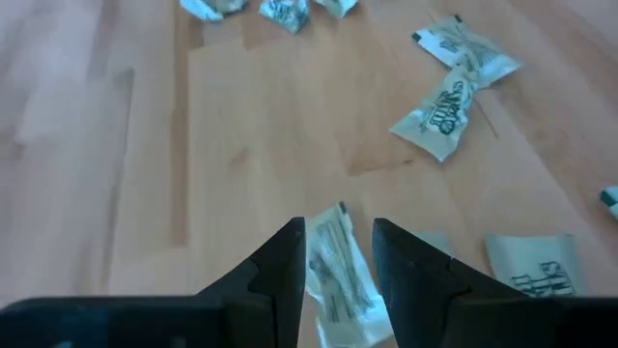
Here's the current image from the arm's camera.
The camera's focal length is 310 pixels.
Q1. Forward gap along the gripper's axis between gripper tips and the crumpled pale green-and-white Stevia sachet near (340, 281) in metres?
A1. 0.012 m

Q2. How much higher or lower than the tool line is the crumpled pale green-and-white Stevia sachet near (340, 281), as seen by the wrist camera in metres?
A2. Down 0.031 m

